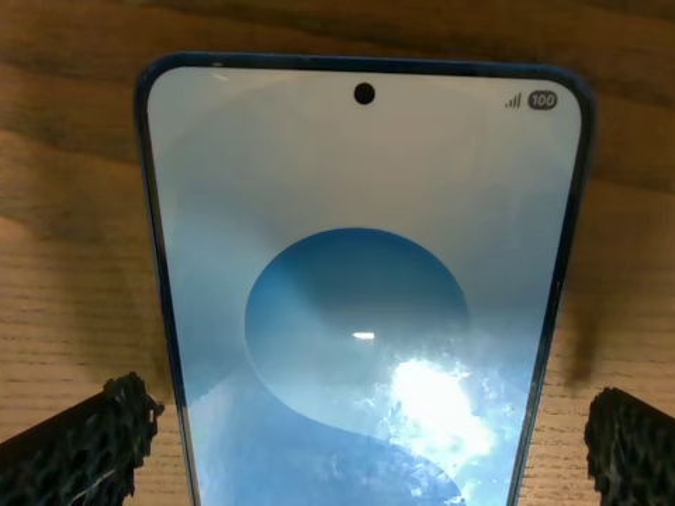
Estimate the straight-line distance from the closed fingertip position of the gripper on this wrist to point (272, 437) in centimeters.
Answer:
2.1

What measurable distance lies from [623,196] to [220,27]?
0.261 ft

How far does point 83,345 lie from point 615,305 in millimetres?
115

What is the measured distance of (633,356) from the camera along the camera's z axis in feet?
0.32

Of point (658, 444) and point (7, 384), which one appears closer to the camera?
point (658, 444)

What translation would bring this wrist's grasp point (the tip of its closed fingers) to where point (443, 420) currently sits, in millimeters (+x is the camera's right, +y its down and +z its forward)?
(17, 2, 0)

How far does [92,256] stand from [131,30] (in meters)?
0.04

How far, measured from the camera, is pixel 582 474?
109 millimetres

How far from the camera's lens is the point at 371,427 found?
0.10 metres

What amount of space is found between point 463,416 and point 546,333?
0.03 metres

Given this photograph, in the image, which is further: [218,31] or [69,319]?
[69,319]

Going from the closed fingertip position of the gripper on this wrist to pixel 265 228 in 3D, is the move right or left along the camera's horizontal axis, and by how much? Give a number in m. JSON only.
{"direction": "left", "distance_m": 0.019}

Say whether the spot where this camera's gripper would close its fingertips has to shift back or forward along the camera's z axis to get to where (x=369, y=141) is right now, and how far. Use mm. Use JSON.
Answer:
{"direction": "back", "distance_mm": 19}

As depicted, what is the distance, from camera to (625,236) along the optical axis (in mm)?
86

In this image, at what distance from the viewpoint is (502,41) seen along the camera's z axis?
76 millimetres

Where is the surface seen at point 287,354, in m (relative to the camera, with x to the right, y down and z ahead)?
(-0.010, 0.020, 0.092)

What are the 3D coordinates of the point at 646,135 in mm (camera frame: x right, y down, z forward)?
(56, -22, 79)

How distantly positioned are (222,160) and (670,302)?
94 mm

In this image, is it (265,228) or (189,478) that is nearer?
(265,228)

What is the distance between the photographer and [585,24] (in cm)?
7.4

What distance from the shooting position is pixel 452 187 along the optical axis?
0.254 feet

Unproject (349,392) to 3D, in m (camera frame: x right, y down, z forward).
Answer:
(0.003, 0.029, 0.094)

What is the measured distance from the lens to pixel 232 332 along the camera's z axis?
0.297 ft

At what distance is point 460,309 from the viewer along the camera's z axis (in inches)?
3.37

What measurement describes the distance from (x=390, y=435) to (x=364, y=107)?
0.07m
